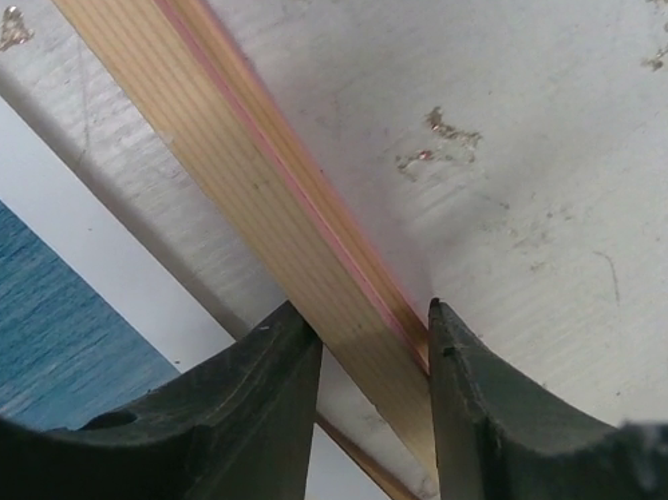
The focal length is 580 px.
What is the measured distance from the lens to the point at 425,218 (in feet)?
0.478

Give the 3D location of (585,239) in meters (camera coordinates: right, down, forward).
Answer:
(0.068, -0.003, 0.150)

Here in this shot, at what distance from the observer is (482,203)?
0.476 ft

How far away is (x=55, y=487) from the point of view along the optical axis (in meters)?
0.043

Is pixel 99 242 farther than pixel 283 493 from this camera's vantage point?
Yes

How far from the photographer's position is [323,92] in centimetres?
13.3

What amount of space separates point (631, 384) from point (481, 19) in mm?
117

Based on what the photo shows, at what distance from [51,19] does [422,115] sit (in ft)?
0.268

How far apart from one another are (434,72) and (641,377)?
11.2 cm

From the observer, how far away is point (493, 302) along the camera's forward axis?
0.510ft

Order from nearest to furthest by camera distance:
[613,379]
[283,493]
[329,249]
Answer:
[283,493], [329,249], [613,379]

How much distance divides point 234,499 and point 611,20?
0.128 meters

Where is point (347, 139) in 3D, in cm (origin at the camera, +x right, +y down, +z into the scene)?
(0.4, -2.6, 13.7)

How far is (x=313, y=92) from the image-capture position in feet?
0.437

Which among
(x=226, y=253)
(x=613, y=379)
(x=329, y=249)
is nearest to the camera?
(x=329, y=249)

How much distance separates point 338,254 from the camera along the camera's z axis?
5.02 inches

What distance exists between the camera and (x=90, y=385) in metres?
0.156

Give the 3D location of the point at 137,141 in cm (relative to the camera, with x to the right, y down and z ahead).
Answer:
(-4.4, -2.5, 13.5)

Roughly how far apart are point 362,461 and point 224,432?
110mm

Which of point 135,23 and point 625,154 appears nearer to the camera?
point 135,23

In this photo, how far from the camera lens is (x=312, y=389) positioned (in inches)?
5.24

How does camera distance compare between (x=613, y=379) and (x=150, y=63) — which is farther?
(x=613, y=379)

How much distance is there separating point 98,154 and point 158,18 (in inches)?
1.51
